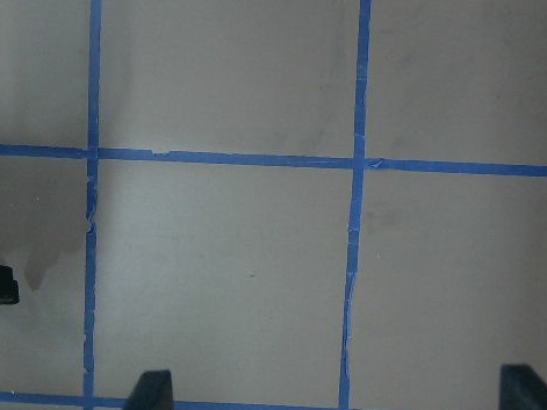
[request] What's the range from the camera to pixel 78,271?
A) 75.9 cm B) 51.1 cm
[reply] B)
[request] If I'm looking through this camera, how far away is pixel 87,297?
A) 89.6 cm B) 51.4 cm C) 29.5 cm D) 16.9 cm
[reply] B)
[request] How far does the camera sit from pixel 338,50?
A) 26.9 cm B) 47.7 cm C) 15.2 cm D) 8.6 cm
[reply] B)
